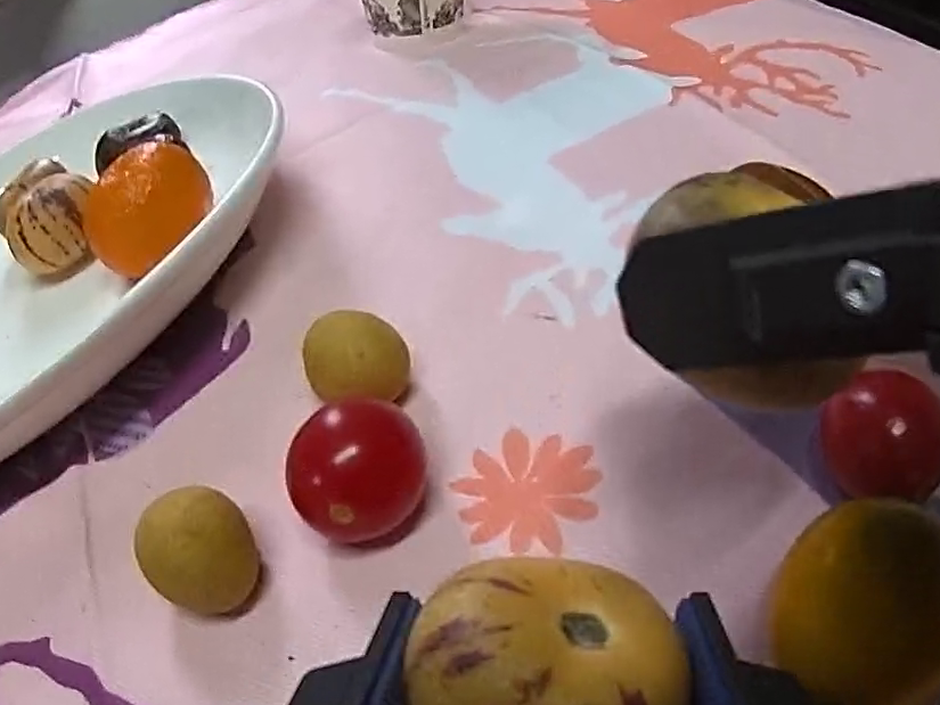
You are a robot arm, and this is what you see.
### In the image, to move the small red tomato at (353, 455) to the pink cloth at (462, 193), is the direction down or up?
up

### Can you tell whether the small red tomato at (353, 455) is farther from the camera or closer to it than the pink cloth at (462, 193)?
closer

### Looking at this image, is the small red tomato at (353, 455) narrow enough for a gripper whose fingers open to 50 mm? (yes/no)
Yes

